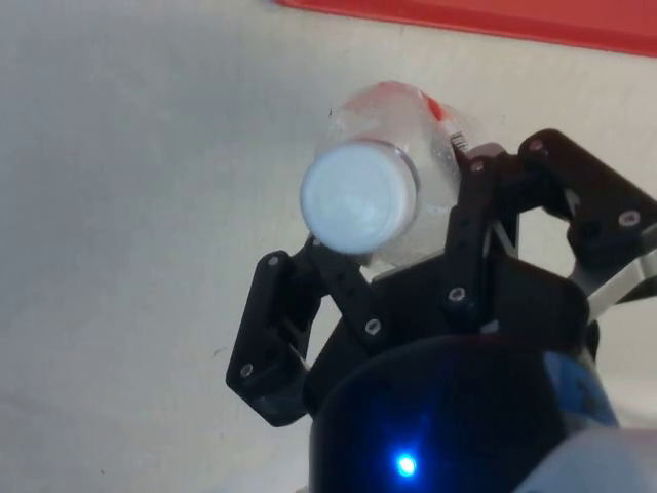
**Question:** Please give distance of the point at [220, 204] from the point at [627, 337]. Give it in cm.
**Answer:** 43.3 centimeters.

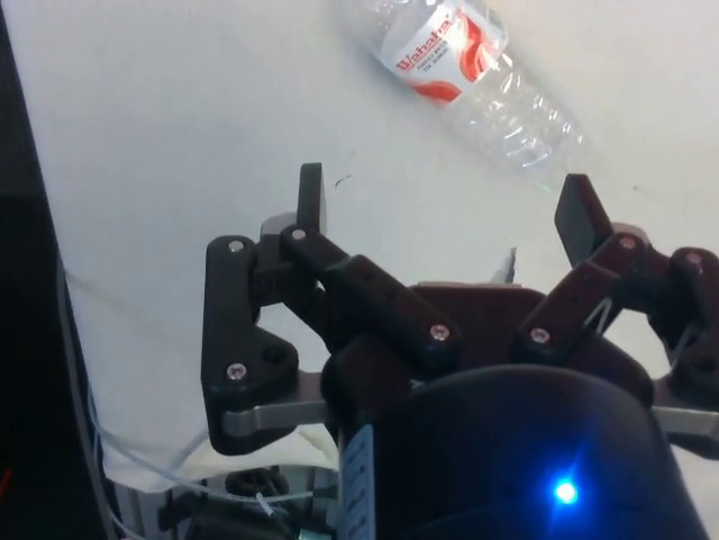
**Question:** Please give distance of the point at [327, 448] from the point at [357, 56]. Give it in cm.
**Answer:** 38.7 centimeters.

